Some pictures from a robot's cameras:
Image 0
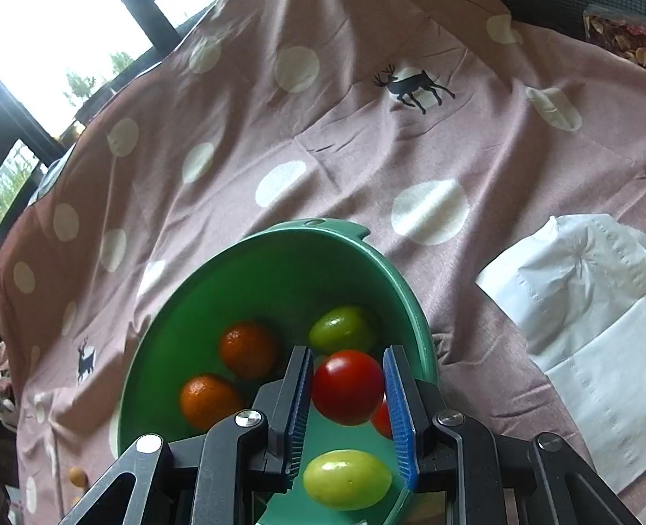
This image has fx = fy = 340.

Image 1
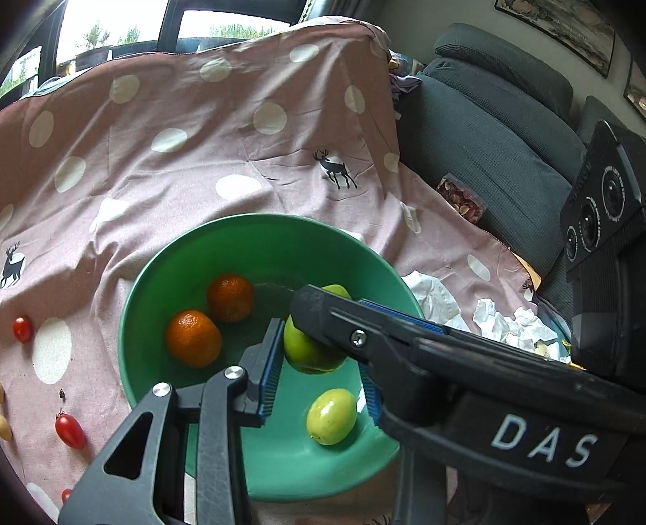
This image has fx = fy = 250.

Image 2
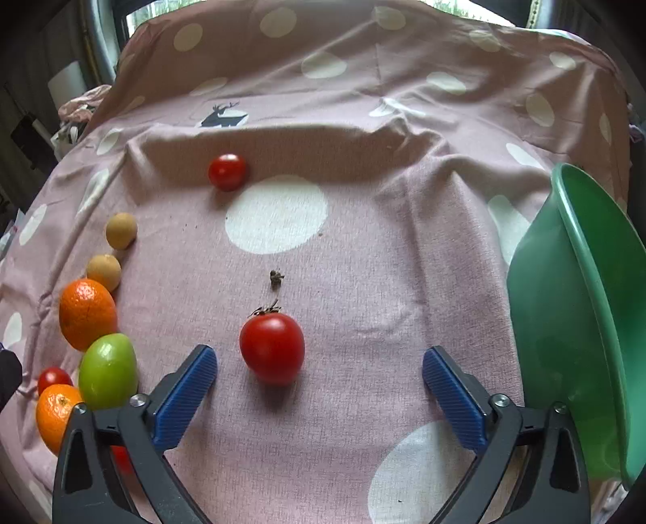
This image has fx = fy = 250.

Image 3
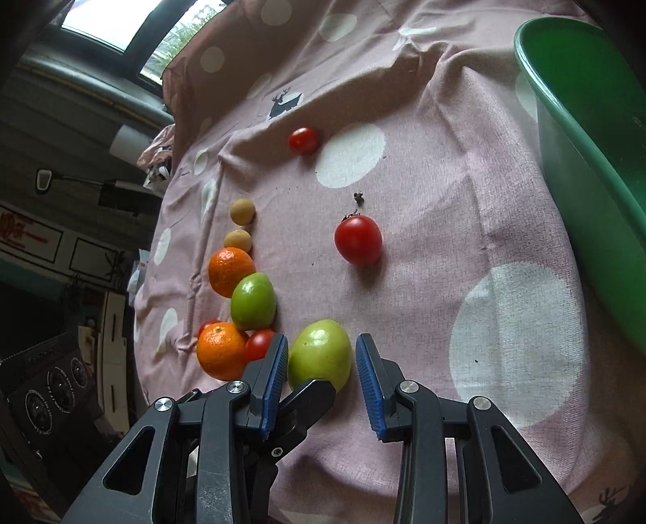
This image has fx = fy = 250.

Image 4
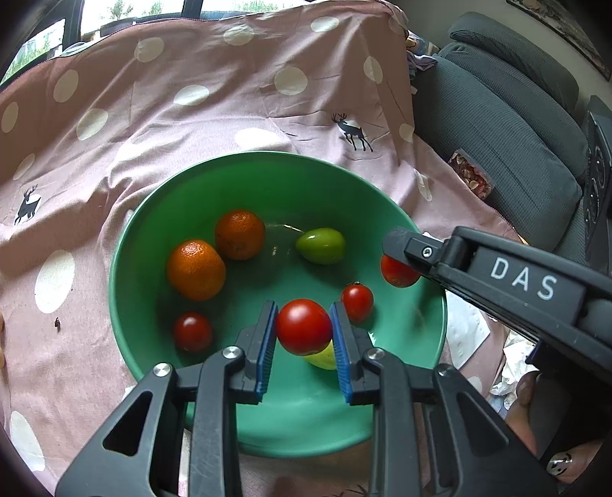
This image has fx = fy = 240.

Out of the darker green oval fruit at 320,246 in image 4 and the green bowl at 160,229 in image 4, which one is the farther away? The darker green oval fruit
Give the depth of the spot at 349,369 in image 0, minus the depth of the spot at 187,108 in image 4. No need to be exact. -19 cm
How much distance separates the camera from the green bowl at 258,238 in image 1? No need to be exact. 20 cm
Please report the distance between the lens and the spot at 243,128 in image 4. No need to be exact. 33 cm
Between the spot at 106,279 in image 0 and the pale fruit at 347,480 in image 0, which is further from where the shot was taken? The spot at 106,279 in image 0
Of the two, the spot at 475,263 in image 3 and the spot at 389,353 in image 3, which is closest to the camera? The spot at 475,263 in image 3
